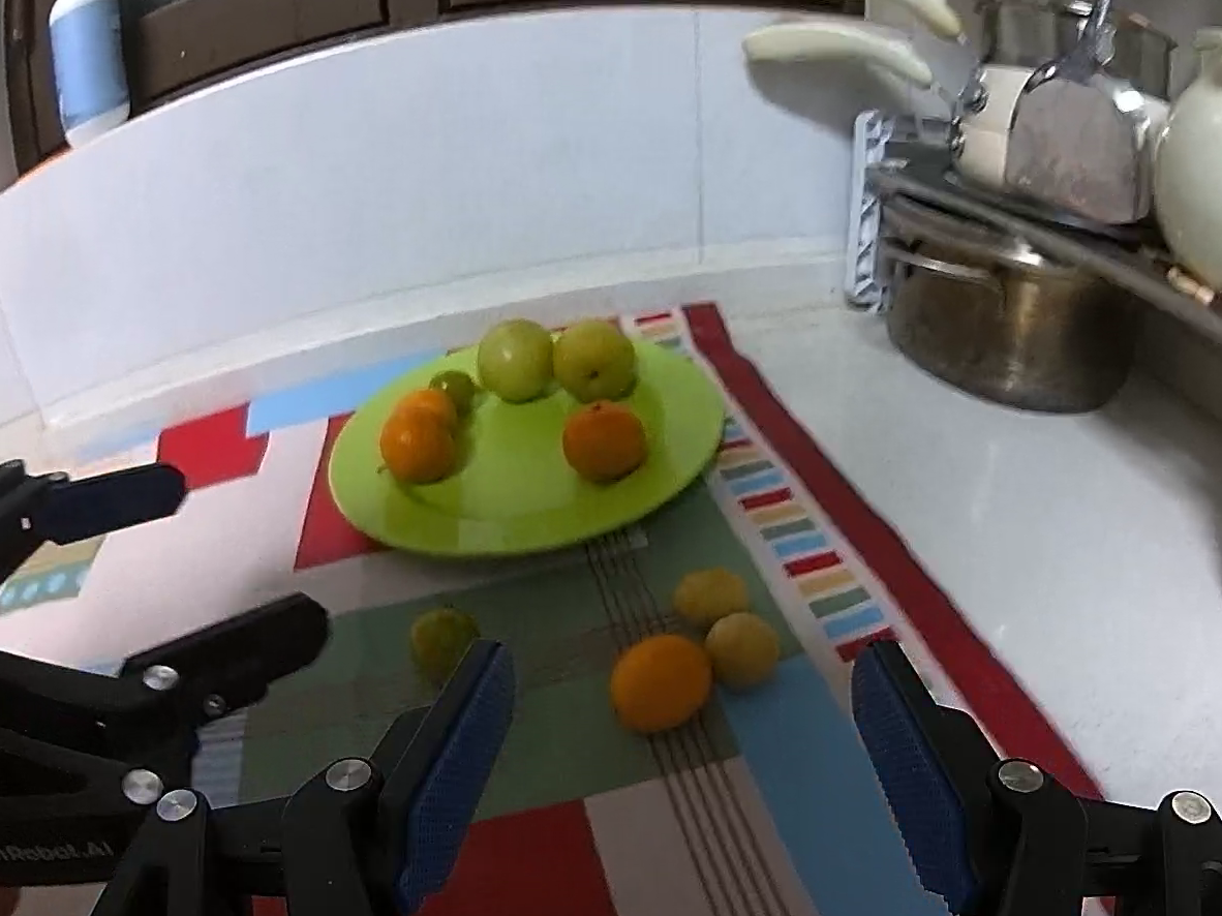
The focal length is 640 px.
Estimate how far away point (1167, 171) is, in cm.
21.7
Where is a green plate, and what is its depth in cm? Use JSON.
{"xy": [510, 494], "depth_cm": 31.2}
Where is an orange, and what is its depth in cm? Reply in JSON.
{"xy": [665, 676], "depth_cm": 19.7}
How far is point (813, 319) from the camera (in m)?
0.493
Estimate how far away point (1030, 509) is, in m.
0.300
